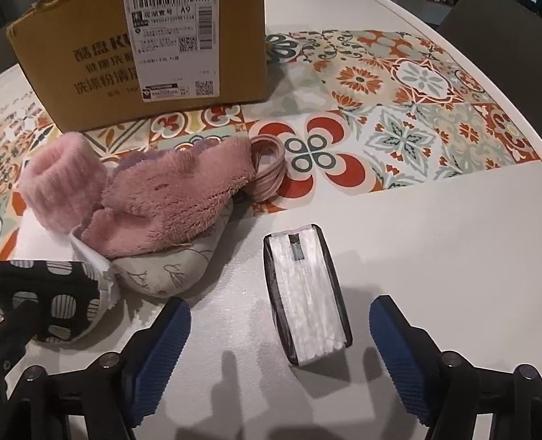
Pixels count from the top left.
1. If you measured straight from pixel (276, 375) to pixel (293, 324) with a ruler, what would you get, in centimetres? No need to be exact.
Just about 7 cm.
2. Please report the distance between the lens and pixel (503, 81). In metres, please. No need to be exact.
0.33 m, roughly.
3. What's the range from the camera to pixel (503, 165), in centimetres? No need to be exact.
It's about 23 cm away.
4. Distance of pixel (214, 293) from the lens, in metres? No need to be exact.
Somewhere near 0.18 m.
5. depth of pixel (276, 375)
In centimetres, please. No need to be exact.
Looks like 15 cm.
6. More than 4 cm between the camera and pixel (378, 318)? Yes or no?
yes
